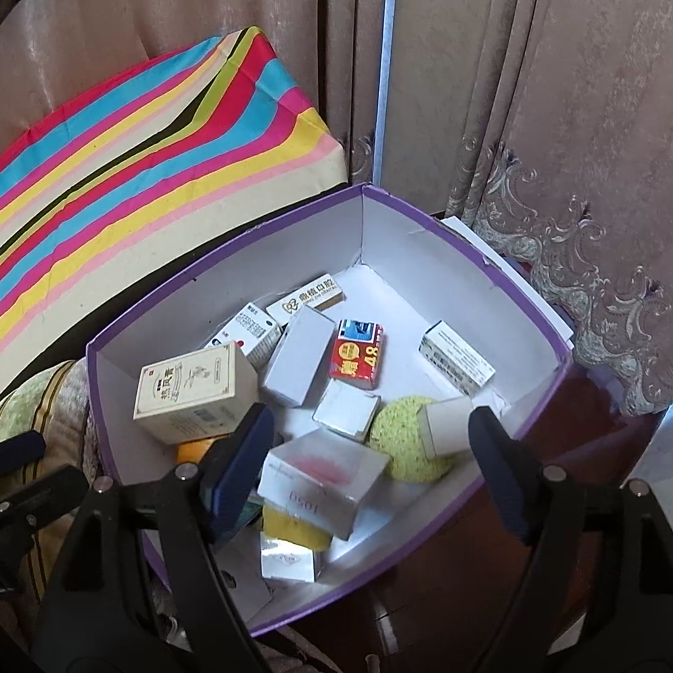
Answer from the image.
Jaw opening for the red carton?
Approximately 4.2 cm
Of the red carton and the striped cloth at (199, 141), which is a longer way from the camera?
The striped cloth
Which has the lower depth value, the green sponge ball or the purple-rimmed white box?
The green sponge ball
